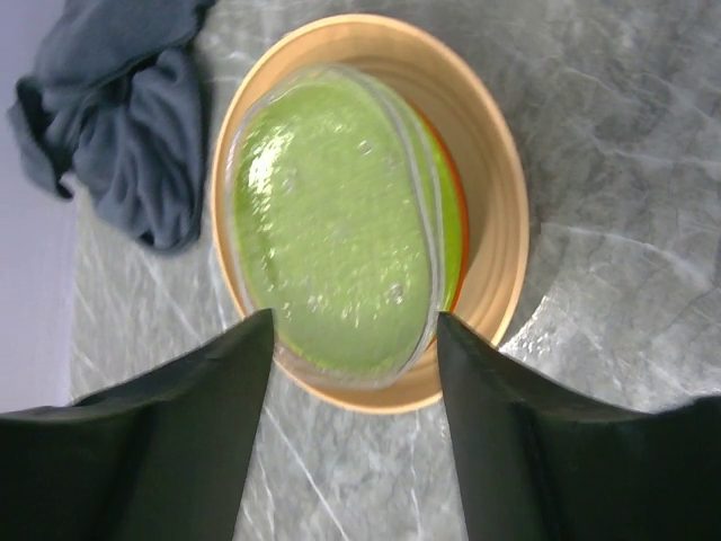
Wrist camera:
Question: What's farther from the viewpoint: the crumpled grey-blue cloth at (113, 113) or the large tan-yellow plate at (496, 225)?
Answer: the crumpled grey-blue cloth

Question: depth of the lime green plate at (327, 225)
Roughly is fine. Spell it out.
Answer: nine inches

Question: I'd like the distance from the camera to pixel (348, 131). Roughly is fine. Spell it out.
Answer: eight inches

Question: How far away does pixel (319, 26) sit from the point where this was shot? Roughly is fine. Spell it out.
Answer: eight inches

